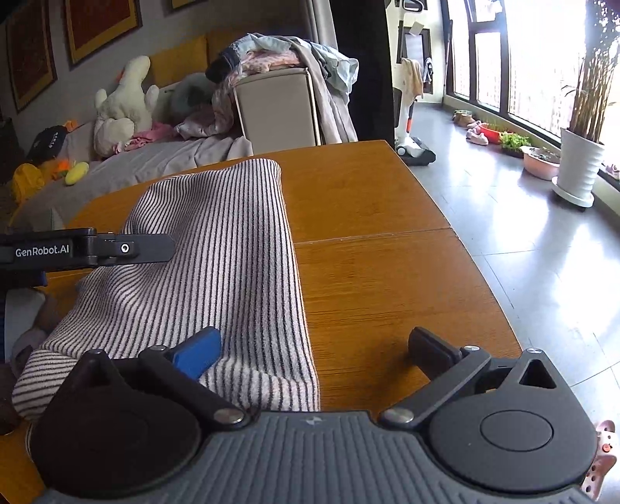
How do point column 307, row 91 and the pink basin at column 543, row 161 compare, which is closer to the camera?

Point column 307, row 91

Tell me the distance from the viewpoint to the floor cleaner at column 407, row 128. Write numbers in words.

One thousand six hundred thirteen millimetres

Could you work out the distance between the floor cleaner at column 407, row 128 and the table at column 371, row 294? Write numbers in words.

One thousand seven hundred fifty-seven millimetres

Tell me the depth offset from the table at column 371, row 294 to point column 278, row 73. Write numbers in words.

Five hundred sixty-nine millimetres

How much distance separates the camera from point column 545, row 323? Write numbers in words.

Seven hundred one millimetres

Tell which is farther away: point column 283, row 349 or point column 535, row 168.

Point column 535, row 168

Give me the direct distance from the pink basin at column 543, row 161 to point column 125, row 241. Write numbers in words.

Two thousand one hundred thirty-three millimetres

depth of point column 181, row 336
Write numbers in words.

One hundred forty-one millimetres

